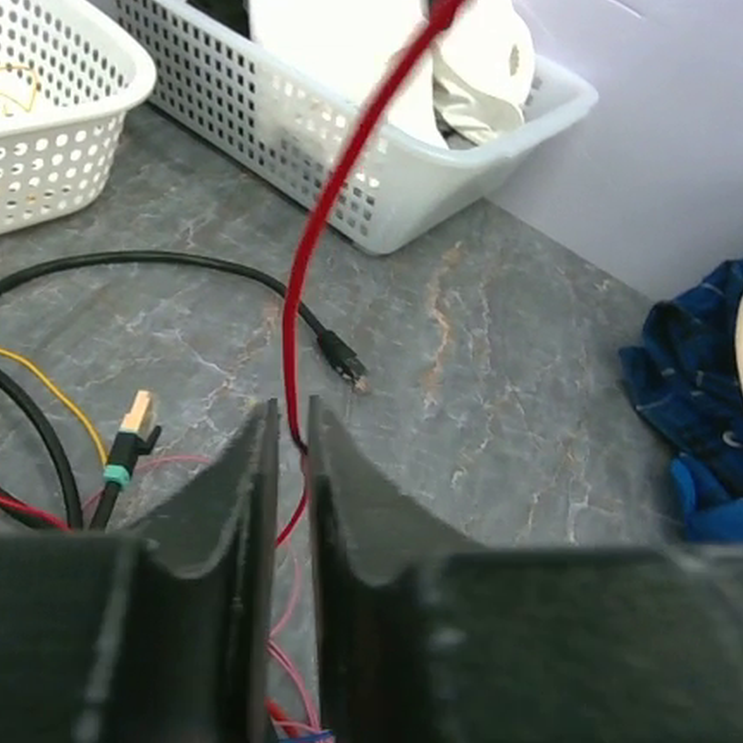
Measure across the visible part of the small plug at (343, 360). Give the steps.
Physical size ≈ 3.9 cm
Edge pixels: (319, 335), (366, 383)
Size in the image = √((366 − 319)² + (383 − 335)²) = 67 px
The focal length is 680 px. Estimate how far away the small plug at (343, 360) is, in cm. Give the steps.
Depth = focal length × physical size ÷ size in the image = 680 × 3.9 ÷ 67 = 39.6 cm
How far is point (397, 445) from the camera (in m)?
0.350
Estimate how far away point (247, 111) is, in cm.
45.7
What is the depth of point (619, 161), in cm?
54.0
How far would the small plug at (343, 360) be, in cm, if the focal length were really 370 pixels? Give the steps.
Depth = focal length × physical size ÷ size in the image = 370 × 3.9 ÷ 67 = 21.5 cm
